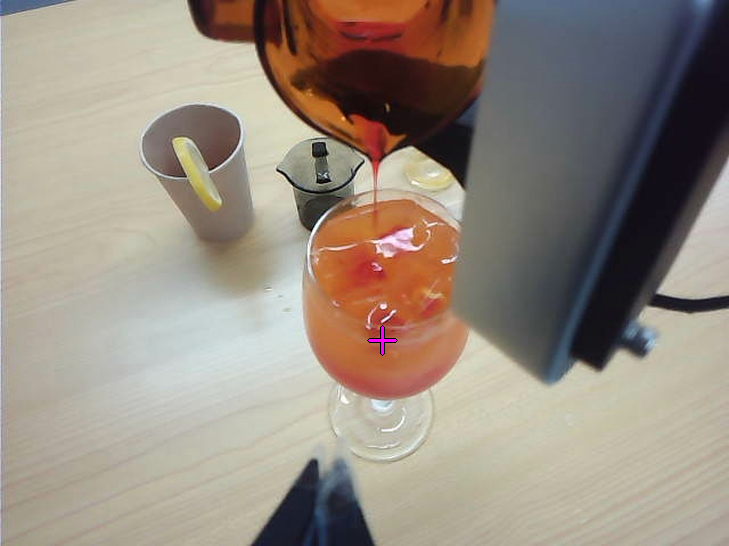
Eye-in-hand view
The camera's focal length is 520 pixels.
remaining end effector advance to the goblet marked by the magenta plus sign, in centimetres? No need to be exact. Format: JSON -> {"estimate_cm": 9}
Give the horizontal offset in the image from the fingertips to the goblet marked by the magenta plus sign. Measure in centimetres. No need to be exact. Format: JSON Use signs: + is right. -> {"right_cm": 1}
